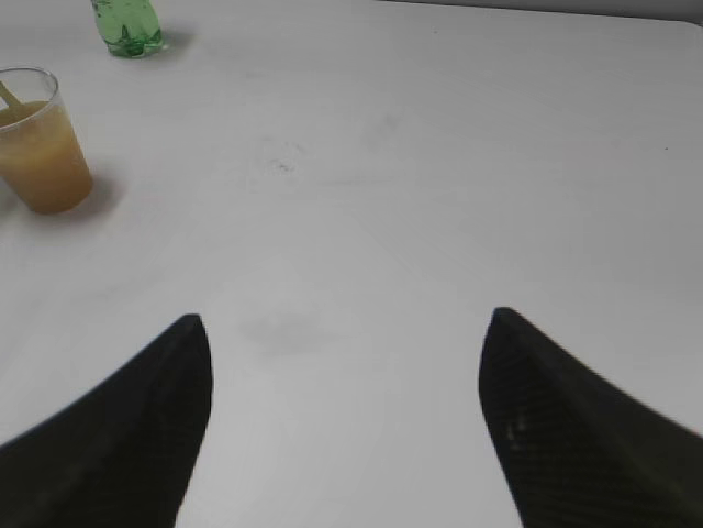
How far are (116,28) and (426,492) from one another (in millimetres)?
515

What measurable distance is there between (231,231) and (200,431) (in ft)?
1.031

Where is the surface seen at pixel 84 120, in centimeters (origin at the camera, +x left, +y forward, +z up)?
(25.1, 50.6, 11.5)

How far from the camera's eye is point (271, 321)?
365mm

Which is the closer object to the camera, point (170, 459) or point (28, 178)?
point (170, 459)

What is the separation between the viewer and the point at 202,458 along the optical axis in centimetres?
31.1

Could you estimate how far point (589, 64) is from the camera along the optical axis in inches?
21.65

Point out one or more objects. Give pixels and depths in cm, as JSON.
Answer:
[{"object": "cup", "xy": [43, 142], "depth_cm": 38.4}]

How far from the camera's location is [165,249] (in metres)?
0.406

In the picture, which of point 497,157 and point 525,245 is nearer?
point 525,245

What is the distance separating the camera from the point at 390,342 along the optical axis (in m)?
0.354

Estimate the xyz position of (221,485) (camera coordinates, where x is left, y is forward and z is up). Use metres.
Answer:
(0.073, 0.301, -0.134)

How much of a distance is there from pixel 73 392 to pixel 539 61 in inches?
20.00

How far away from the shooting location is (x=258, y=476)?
0.996ft

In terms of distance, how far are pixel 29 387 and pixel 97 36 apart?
0.417 meters

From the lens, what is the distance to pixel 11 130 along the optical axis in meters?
0.361

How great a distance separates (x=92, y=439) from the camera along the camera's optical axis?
7.2cm

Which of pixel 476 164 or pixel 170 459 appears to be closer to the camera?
pixel 170 459
